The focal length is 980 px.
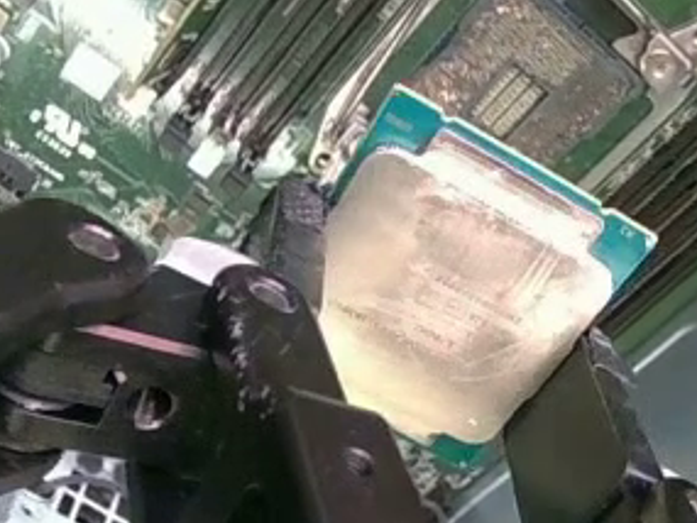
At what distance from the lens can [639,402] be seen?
0.987 feet

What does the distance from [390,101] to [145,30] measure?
15.5 cm

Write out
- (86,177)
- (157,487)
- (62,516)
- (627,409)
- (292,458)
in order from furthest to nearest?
(86,177)
(62,516)
(627,409)
(157,487)
(292,458)

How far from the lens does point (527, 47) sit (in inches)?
10.52

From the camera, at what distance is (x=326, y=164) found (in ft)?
0.943

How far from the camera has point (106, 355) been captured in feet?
0.332

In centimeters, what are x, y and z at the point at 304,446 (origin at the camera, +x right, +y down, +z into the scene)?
(-0.4, 1.6, 8.4)

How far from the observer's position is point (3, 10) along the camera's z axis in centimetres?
27.0

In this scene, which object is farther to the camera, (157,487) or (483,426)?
(483,426)

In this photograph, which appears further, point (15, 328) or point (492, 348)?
point (492, 348)

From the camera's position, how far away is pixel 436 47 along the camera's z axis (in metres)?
0.269

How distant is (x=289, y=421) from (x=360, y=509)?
12mm

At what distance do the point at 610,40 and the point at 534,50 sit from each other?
0.066 feet

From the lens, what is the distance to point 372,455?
0.087 metres

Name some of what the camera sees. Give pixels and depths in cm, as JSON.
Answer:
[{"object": "cpu", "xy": [463, 287], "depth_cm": 14.3}]

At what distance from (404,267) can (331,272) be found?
0.035 ft

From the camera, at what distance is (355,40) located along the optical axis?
26.9 cm

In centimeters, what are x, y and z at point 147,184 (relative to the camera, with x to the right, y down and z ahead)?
(-5.9, -2.2, 29.5)
